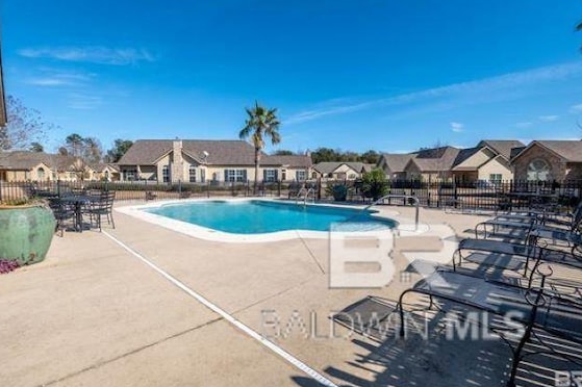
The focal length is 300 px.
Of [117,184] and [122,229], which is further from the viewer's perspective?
[117,184]

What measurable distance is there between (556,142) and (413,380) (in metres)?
35.8

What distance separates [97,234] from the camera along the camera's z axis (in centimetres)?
808

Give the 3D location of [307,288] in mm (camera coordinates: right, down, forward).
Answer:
(222, 1287, 4089)

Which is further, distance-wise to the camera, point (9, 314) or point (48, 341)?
point (9, 314)

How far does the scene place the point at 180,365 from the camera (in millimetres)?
2443

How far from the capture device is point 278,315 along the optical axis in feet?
10.9

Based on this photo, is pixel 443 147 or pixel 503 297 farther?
pixel 443 147

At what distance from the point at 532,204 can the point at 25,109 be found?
96.2 ft

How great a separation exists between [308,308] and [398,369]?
1296 millimetres

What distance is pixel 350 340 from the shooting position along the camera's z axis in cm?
282

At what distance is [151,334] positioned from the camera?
294 centimetres

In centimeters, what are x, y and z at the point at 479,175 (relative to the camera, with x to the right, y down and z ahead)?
(2155, -209, 3471)

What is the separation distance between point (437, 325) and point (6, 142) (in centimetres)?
2669

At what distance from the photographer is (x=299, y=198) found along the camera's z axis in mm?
19576

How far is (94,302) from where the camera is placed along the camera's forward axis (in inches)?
146

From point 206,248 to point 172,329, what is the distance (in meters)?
3.34

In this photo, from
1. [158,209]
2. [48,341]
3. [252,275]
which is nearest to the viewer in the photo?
[48,341]

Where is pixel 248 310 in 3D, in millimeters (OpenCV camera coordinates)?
(-489, 1334, 3447)

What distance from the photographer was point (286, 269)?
484 centimetres

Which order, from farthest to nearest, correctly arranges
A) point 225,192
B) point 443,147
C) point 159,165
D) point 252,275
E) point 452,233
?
point 443,147 → point 159,165 → point 225,192 → point 452,233 → point 252,275

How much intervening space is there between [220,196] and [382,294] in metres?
22.6

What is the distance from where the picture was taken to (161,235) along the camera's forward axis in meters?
7.82
